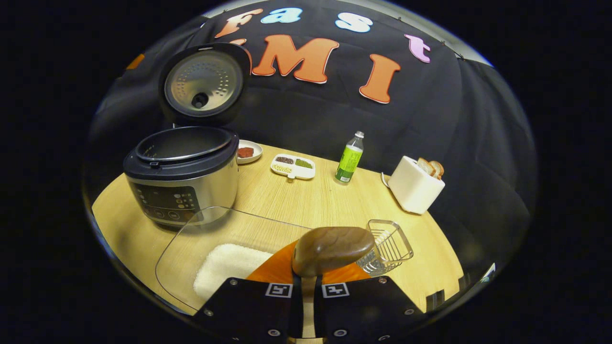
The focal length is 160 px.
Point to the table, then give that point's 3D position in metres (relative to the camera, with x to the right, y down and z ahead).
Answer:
[296,200], at (-0.029, 0.075, 0.401)

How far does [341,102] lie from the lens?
2.066 feet

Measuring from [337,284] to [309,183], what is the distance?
0.43m

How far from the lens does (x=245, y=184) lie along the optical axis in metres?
0.41

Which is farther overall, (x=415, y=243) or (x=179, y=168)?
(x=415, y=243)

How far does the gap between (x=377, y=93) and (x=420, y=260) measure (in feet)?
2.50

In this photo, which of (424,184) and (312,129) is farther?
(312,129)

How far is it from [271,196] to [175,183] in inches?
10.47

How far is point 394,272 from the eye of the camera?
0.712 ft

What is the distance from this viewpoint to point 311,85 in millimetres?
596

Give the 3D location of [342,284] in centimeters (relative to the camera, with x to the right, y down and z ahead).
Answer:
(2.0, 7.1, 6.6)

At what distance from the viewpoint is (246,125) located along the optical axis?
0.72m

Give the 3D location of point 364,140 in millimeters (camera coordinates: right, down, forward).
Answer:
(284, -199, 720)

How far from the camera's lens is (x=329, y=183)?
52.9 cm

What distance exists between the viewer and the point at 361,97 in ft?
1.98

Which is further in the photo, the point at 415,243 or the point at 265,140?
the point at 265,140

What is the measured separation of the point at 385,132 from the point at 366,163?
0.703 ft

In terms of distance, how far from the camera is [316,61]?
52.1 cm
